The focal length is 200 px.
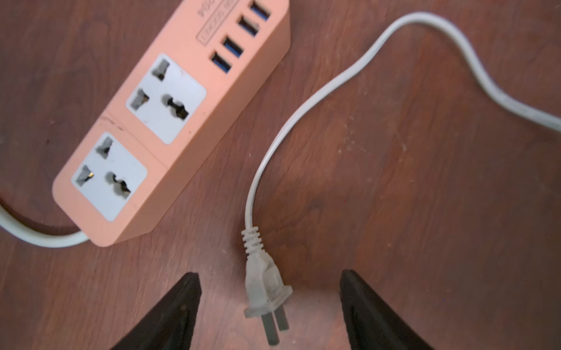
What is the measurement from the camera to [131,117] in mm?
101

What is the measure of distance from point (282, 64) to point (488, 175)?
0.14m

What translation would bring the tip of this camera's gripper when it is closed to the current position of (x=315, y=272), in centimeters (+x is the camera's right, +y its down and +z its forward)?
(2.6, 0.7, 2.7)

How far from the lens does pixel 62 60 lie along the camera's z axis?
14.3 centimetres

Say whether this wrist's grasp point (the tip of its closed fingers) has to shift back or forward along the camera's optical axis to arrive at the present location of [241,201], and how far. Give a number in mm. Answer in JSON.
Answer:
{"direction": "forward", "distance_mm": 33}

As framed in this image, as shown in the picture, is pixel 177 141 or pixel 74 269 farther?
pixel 74 269

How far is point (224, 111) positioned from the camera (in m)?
0.11

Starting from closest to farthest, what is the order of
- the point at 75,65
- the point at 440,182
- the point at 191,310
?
the point at 191,310 < the point at 440,182 < the point at 75,65

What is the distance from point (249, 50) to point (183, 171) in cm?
7.0

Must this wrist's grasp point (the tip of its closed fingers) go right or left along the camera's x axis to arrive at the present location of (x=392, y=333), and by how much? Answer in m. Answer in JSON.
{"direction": "right", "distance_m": 0.036}

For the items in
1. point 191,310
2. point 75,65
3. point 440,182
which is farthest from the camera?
point 75,65

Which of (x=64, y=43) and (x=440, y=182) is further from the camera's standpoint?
(x=64, y=43)

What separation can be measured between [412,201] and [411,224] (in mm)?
13

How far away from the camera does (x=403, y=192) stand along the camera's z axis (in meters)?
0.12

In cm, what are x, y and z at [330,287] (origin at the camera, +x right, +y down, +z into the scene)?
(3.6, 6.6, 12.1)

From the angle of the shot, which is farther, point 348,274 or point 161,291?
point 161,291

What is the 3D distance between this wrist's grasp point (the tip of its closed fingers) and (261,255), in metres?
0.02

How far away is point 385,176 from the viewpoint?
12.0 cm

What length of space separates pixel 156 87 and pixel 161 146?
0.03 meters

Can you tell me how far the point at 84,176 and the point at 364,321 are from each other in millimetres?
147

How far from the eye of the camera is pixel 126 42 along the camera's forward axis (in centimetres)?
14.0

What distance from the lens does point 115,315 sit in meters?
0.13

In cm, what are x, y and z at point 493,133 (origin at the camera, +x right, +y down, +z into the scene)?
(12.9, -2.1, 11.5)

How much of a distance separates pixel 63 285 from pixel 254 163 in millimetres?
155

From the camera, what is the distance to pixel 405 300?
0.12 m

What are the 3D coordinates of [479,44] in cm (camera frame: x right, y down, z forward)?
(12.3, -7.1, 11.7)

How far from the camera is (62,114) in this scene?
141mm
